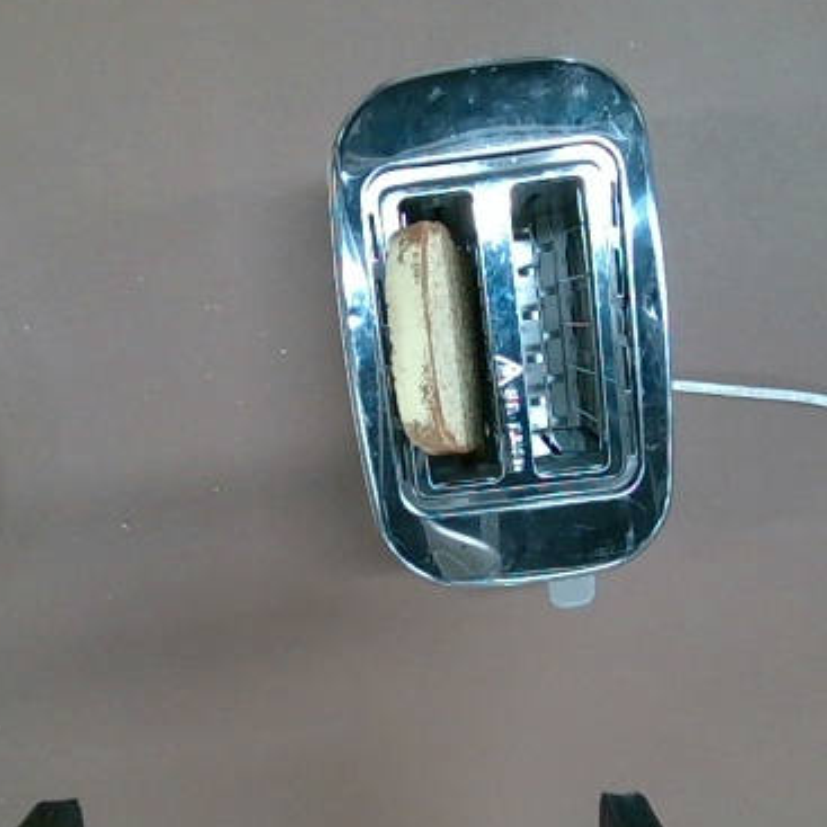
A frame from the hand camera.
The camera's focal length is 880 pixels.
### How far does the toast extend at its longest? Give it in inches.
4.2 in

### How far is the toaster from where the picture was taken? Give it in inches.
16.3 in

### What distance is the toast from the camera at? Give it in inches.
15.6 in

